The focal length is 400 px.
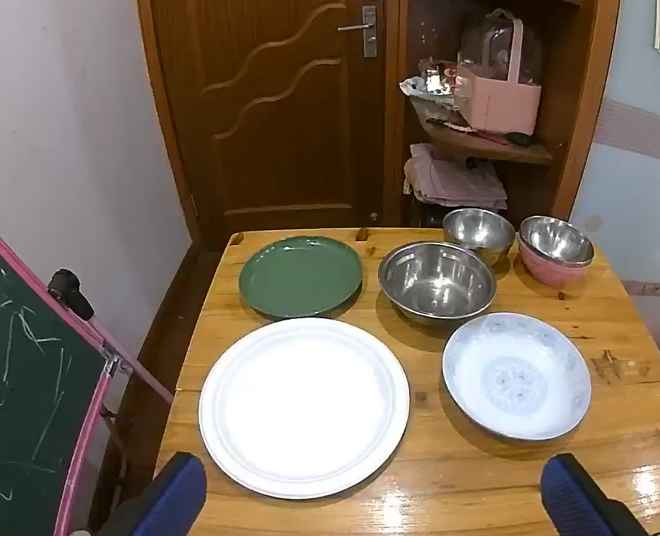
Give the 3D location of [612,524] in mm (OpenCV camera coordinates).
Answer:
(61, 53, 57)

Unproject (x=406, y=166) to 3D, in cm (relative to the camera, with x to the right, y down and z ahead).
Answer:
(27.2, -38.1, 142.5)

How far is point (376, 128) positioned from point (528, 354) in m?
1.185

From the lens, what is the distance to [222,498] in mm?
339

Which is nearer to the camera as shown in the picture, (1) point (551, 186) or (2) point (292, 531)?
(2) point (292, 531)

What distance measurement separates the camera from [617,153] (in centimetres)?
74.4

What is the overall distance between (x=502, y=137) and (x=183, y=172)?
1.228 m

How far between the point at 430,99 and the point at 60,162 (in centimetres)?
108.0

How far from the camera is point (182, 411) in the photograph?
42.5 centimetres

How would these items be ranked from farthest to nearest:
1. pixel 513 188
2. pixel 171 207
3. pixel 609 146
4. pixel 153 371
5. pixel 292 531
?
pixel 171 207
pixel 153 371
pixel 513 188
pixel 609 146
pixel 292 531

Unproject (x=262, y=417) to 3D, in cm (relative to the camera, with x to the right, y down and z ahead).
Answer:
(-7.5, 15.9, 40.8)

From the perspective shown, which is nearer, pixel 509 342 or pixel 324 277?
pixel 509 342

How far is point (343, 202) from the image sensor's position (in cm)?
165.3

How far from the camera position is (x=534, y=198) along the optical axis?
3.127ft

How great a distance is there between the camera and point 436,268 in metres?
0.546

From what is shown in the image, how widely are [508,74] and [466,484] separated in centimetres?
89.9

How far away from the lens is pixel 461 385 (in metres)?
0.410

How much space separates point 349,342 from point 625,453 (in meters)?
0.359

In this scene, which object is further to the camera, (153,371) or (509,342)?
(153,371)

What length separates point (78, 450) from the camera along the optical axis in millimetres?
516

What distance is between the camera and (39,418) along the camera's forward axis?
47.2 centimetres

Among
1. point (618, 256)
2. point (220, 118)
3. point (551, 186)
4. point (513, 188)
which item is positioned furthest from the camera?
point (220, 118)

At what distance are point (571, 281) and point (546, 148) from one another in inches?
19.56
